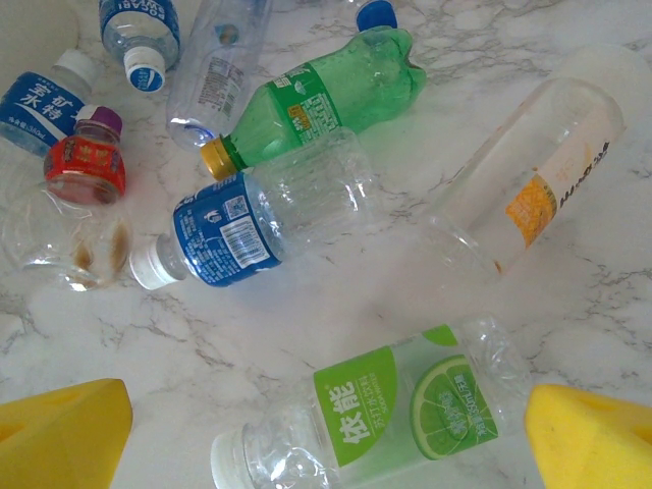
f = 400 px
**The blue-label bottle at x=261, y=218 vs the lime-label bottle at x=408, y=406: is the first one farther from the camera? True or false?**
True

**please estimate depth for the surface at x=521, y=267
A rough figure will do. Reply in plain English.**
Roughly 248 millimeters from the viewpoint.

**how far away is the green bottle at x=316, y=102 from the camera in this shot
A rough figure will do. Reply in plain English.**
It's roughly 253 millimeters from the lens.

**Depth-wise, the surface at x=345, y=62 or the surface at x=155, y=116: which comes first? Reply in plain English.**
The surface at x=345, y=62 is closer.

